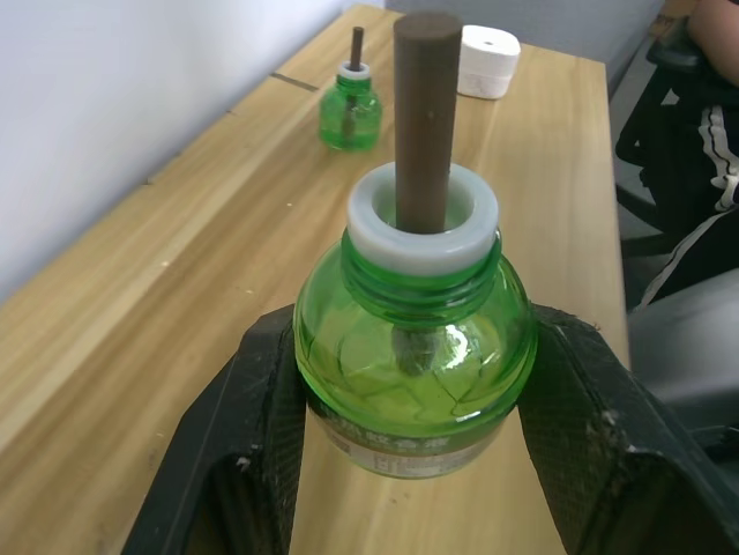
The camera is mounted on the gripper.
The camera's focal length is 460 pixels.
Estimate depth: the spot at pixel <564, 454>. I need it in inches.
Approximately 2.7 in.
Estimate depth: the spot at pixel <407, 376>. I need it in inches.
Approximately 2.7 in.
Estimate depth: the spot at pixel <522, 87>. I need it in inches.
Approximately 16.1 in.
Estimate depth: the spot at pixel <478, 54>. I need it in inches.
Approximately 13.7 in.
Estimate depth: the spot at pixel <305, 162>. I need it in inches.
Approximately 12.0 in.
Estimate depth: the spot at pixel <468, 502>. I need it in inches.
Approximately 7.0 in.
